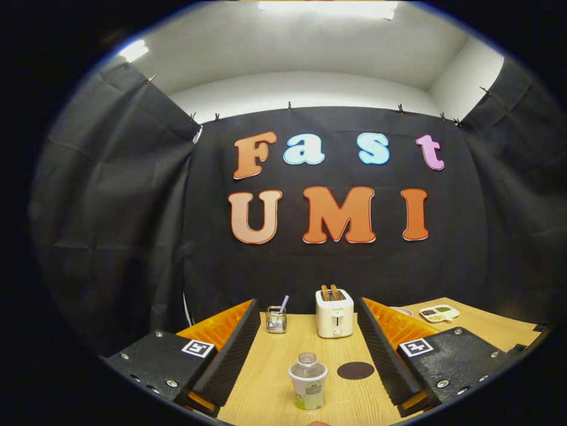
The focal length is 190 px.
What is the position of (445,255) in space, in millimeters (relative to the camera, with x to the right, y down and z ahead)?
(839, 254, 731)

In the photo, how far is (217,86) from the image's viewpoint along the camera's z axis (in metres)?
1.668

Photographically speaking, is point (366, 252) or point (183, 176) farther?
point (183, 176)

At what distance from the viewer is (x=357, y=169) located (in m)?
0.926

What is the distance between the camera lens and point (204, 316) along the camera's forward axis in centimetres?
86.0

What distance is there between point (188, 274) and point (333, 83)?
2.103 meters

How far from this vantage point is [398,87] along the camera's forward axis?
1.329 metres

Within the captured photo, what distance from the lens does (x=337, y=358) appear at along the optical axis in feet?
1.202

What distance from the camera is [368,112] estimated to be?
1.053m

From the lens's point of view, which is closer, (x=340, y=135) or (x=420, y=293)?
(x=420, y=293)

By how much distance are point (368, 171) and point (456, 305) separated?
0.900 m

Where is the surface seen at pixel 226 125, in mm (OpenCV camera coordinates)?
(-433, -721, 1235)

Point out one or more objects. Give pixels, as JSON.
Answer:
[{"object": "small wire-framed holder", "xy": [276, 319]}, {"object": "table", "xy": [270, 378]}]

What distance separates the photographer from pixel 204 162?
1.110 meters

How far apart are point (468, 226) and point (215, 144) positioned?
1680 mm

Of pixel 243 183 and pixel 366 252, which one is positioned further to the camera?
pixel 243 183

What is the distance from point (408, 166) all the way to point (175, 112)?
150.5 cm

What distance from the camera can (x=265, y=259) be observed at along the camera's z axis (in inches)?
35.66
